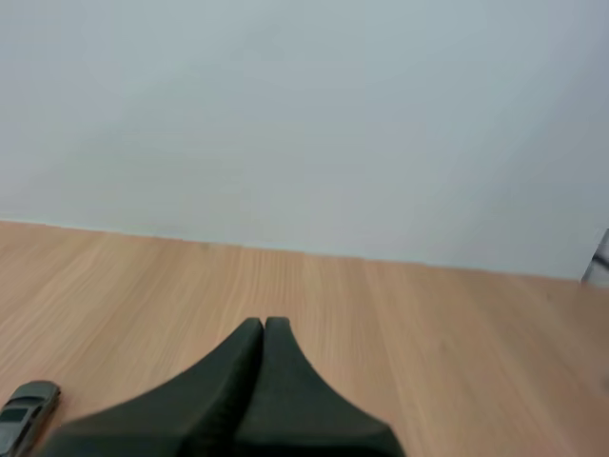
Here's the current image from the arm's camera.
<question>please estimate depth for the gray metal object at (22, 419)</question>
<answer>about 22.6 centimeters</answer>
